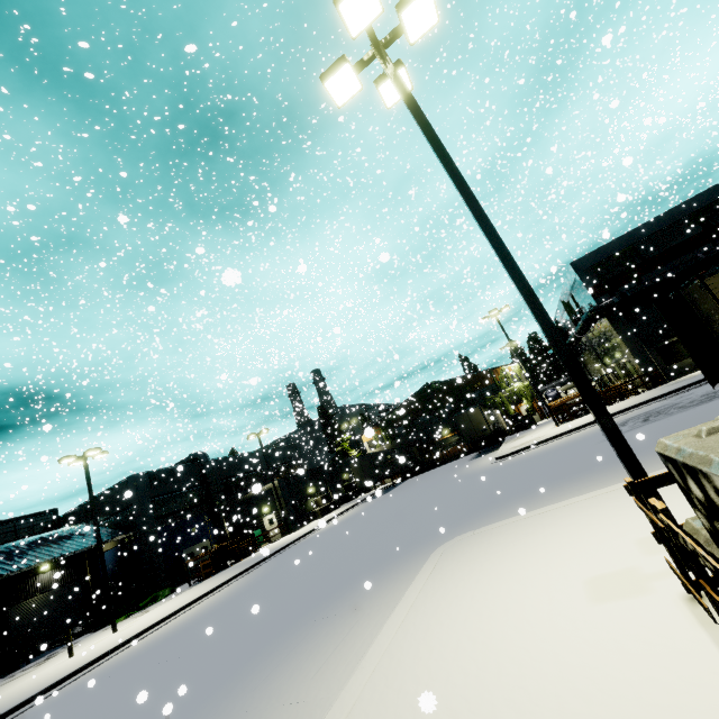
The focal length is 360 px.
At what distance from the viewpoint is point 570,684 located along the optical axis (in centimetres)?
343

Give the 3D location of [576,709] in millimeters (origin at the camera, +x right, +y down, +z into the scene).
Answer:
(1896, 3051, 3135)

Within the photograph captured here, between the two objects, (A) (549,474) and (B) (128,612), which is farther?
(B) (128,612)

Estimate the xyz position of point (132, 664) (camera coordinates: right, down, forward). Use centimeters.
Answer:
(-777, 1041, 1227)

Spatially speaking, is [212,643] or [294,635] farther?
[212,643]

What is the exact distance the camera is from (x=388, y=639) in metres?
5.75

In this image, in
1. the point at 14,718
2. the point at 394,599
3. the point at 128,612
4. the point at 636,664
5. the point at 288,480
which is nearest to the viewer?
the point at 636,664

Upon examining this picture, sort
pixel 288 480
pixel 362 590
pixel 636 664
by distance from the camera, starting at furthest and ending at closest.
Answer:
pixel 288 480 > pixel 362 590 > pixel 636 664

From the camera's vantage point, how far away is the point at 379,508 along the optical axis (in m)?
26.2

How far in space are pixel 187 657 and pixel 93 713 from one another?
2.19 meters

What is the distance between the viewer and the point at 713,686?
9.27ft

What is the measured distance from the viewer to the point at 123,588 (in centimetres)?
3114

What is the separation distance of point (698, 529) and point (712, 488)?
183cm

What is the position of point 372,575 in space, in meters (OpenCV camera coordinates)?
(0.38, 6.39, 10.62)

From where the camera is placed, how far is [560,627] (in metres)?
4.32

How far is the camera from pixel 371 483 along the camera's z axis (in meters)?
11.4

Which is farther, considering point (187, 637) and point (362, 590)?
point (187, 637)

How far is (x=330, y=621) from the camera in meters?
8.43

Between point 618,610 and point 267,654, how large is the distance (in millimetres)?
7441

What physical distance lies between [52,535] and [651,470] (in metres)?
41.5

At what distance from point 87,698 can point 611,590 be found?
14640mm

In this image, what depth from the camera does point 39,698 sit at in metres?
6.78

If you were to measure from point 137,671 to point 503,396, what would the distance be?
4308 centimetres
